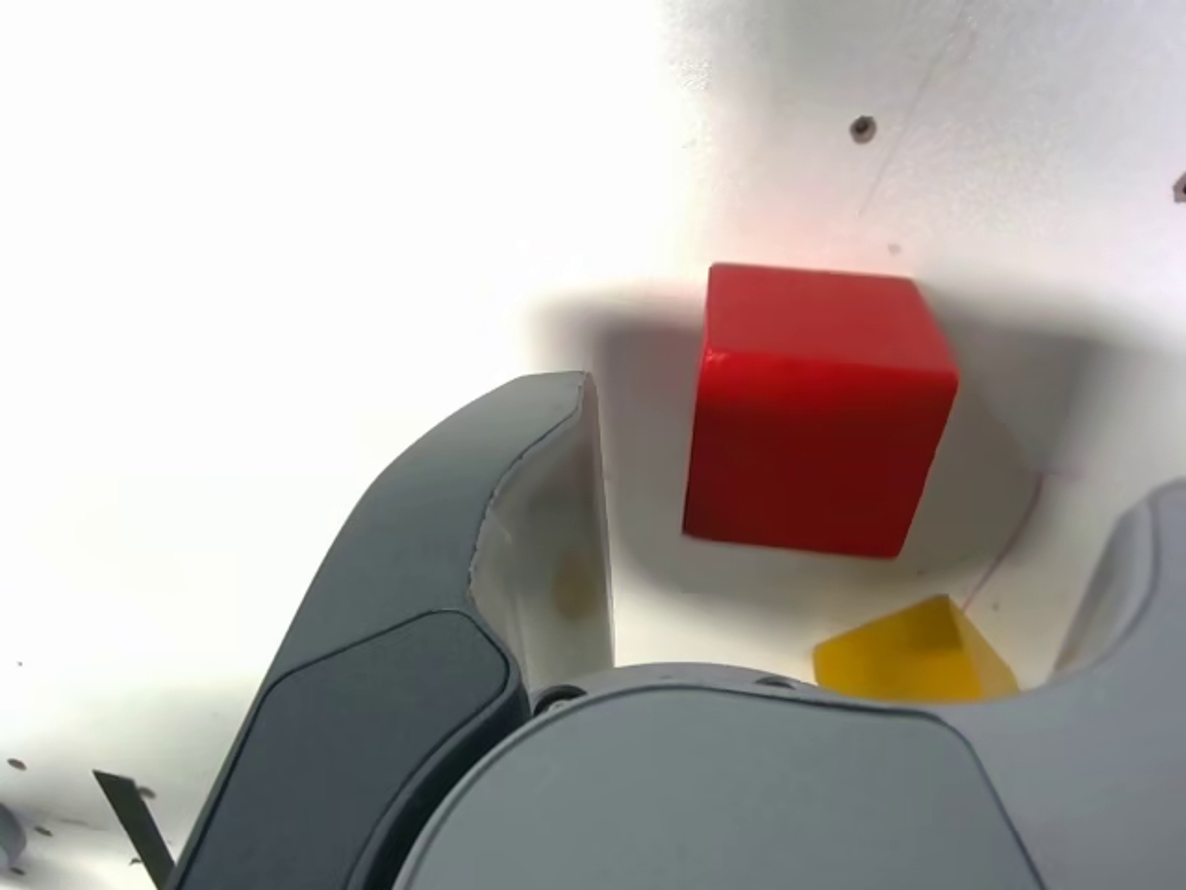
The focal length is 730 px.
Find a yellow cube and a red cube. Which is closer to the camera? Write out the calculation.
Yellow cube: at (912, 649), depth ~ 17.9 cm
Red cube: at (816, 408), depth ~ 11.1 cm
Depths: 11.1 < 17.9
Closer: red cube
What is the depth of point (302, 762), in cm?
6.3
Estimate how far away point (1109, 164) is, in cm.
12.4
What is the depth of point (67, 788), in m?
0.338
